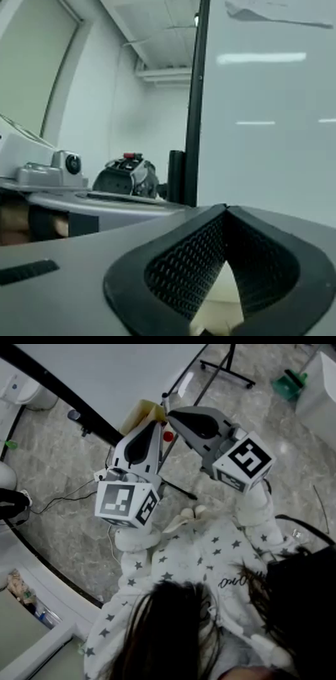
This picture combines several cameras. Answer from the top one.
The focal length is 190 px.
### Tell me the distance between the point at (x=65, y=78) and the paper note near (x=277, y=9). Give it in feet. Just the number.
7.0

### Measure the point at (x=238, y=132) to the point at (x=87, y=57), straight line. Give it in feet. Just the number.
7.2

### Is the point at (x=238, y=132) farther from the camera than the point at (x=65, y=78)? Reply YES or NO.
NO

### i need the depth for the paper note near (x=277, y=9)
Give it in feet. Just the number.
0.7

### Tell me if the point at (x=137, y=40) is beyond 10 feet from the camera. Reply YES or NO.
NO

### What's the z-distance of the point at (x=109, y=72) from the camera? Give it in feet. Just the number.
7.3

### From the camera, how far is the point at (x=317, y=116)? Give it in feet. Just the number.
0.7

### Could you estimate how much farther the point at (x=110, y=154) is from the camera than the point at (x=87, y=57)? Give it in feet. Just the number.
2.6

